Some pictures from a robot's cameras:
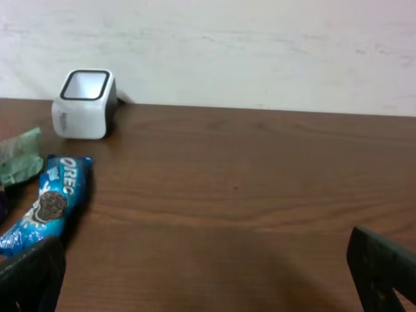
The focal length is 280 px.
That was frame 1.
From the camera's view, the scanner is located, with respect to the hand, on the left.
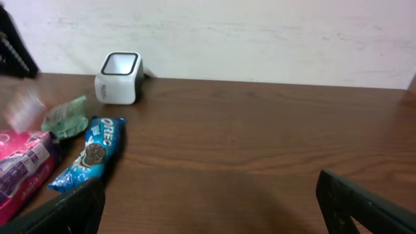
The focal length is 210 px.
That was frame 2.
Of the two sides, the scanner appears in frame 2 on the left.
